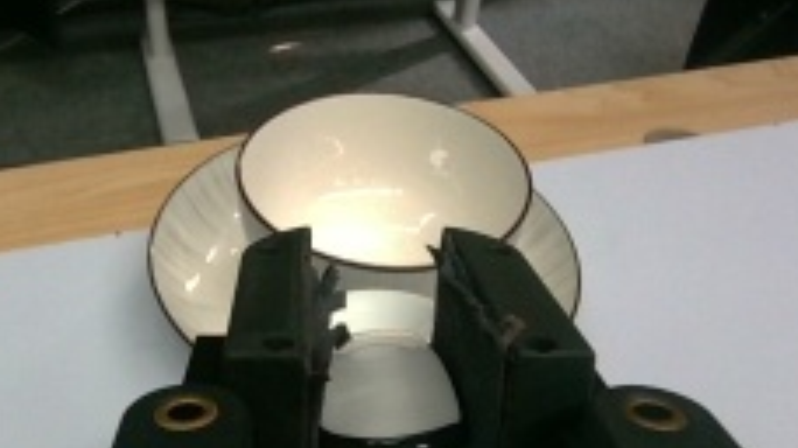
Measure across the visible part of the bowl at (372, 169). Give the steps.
Real size ≈ 11.3 cm
Opposite edges: (239, 182), (530, 182)
Size in the image = 530 − 239 = 291 px
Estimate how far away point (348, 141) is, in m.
0.34
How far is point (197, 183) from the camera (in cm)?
34.9
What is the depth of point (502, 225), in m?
0.29
